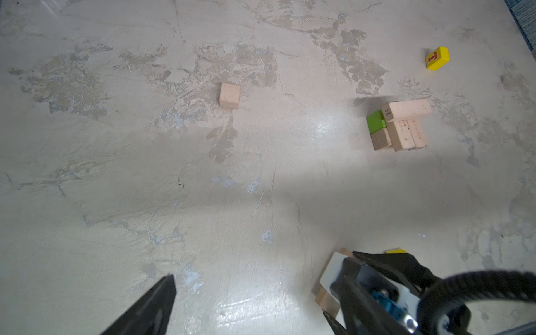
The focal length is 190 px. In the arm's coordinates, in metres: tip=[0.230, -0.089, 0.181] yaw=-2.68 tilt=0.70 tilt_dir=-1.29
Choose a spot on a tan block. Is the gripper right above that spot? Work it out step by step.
Tan block: at (229, 93)
Spot straight below the gripper: (237, 229)
Error right in the image: about -0.015 m
Error up in the image: about 0.188 m
Image right, in the arm's axes = (cos(yaw), sin(yaw)) = (cos(-2.68), sin(-2.68)) = (-0.895, -0.445)
Image up, in the arm's axes = (-sin(yaw), cos(yaw)) = (0.445, -0.895)
Move = error right * image right + error up * image up = -0.015 * (-0.895, -0.445) + 0.188 * (0.445, -0.895) = (0.097, -0.162) m
Goal = tip + move = (0.230, -0.089) + (0.097, -0.162) = (0.327, -0.251) m
Length of the move = sqrt(0.097^2 + (-0.162)^2) = 0.189 m
Lined up (within 0.02 m)? 0.189 >= 0.02, so no
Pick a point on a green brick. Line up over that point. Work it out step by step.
Green brick: at (375, 119)
Spot straight below the gripper: (237, 229)
Error right in the image: about 0.234 m
Error up in the image: about 0.164 m
Image right, in the arm's axes = (cos(yaw), sin(yaw)) = (cos(-2.68), sin(-2.68)) = (-0.895, -0.445)
Image up, in the arm's axes = (-sin(yaw), cos(yaw)) = (0.445, -0.895)
Move = error right * image right + error up * image up = 0.234 * (-0.895, -0.445) + 0.164 * (0.445, -0.895) = (-0.136, -0.251) m
Goal = tip + move = (0.230, -0.089) + (-0.136, -0.251) = (0.094, -0.340) m
Length of the move = sqrt((-0.136)^2 + (-0.251)^2) = 0.285 m
Already lined up (within 0.02 m)? 0.285 >= 0.02, so no
